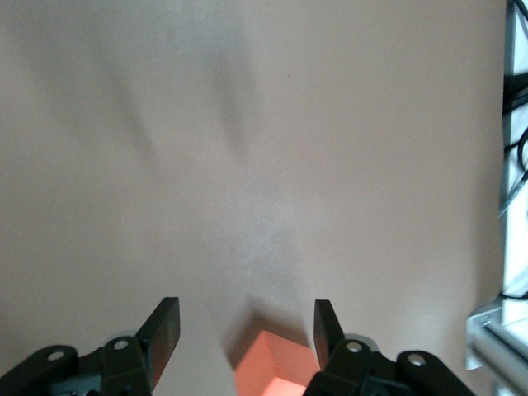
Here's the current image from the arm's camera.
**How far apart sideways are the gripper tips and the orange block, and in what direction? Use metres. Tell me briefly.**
Just about 0.020 meters right.

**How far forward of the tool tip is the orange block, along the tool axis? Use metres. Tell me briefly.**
About 0.105 meters, forward only.

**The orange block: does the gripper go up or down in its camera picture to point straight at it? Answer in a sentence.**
Nudge it down.

